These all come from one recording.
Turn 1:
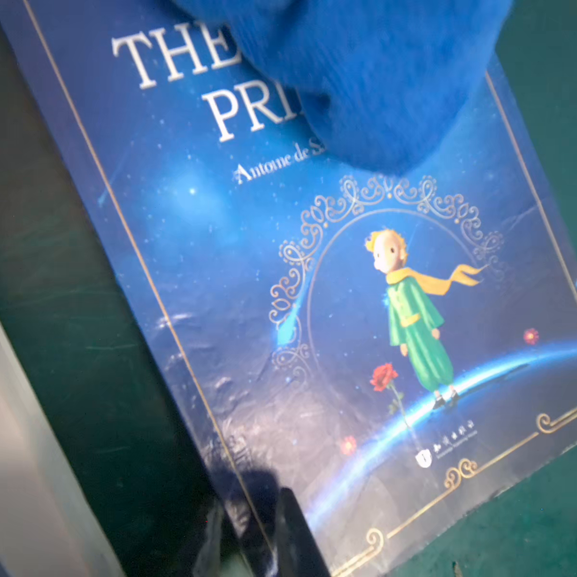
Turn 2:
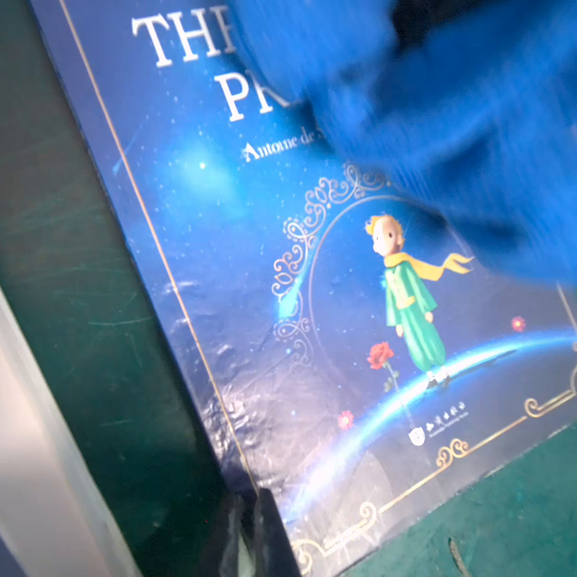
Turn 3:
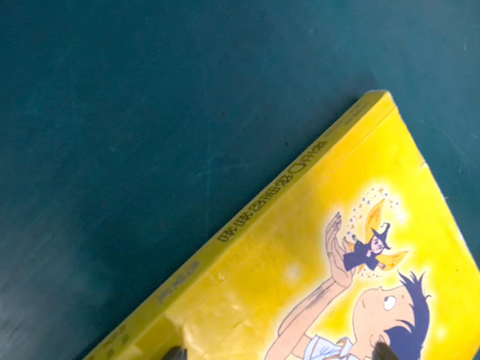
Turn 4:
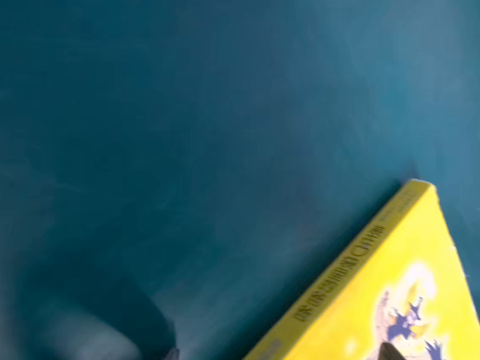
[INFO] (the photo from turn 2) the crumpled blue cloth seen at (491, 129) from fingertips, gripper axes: 5.8 centimeters to the right, then 8.7 centimeters up, then 2.5 centimeters forward
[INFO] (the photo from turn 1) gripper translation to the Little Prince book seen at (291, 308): 1.2 centimeters to the right, then 3.9 centimeters up, then 2.7 centimeters forward
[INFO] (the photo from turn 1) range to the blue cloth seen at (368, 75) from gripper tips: 11.2 centimeters
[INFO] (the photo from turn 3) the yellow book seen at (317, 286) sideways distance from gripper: 1.5 centimeters to the right
